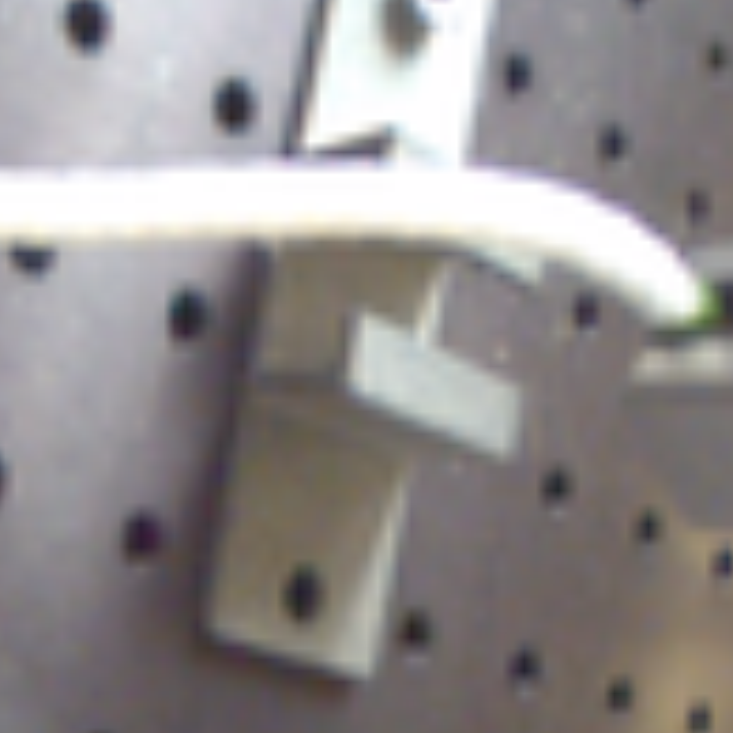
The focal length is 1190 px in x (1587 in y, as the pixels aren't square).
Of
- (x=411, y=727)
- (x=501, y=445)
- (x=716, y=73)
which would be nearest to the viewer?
(x=501, y=445)

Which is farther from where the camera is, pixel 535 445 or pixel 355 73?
pixel 535 445

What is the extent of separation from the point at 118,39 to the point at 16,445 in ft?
0.149

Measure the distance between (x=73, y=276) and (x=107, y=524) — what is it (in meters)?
0.027

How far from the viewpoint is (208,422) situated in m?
0.173

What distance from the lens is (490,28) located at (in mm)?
202

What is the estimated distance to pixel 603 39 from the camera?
217mm

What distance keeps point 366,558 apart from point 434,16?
6.5 cm

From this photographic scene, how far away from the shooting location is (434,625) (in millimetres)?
196

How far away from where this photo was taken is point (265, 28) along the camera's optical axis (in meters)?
0.178

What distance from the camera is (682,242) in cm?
22.8

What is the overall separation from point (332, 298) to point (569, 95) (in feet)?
0.210

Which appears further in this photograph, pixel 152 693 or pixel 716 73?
pixel 716 73

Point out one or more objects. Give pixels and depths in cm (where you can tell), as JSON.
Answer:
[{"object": "cable", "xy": [95, 197]}, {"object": "fixture", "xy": [332, 467], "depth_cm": 18.0}]

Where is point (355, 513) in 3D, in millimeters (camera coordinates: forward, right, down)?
(183, -2, 17)

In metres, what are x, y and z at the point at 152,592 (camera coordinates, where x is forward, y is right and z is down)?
(0.169, -0.031, 0.024)

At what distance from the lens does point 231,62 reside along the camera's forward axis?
0.175 meters

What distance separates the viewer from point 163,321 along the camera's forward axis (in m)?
0.169
